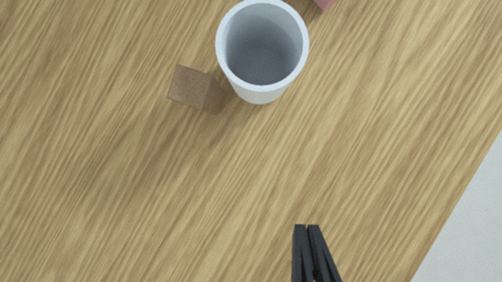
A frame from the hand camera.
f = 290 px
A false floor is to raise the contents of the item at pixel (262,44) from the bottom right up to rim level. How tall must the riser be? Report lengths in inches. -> ~3.6 in
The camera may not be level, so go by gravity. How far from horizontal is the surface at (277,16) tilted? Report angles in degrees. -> ~90 deg
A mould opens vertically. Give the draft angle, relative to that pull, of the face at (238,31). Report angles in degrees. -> ~1 deg
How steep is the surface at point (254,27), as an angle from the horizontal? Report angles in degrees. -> ~89 deg
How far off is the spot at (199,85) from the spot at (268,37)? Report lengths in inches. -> ~3.1 in
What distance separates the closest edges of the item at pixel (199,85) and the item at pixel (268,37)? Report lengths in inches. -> ~0.3 in
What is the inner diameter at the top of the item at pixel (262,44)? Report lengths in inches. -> ~1.9 in
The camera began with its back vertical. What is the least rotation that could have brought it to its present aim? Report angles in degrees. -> ~88 deg
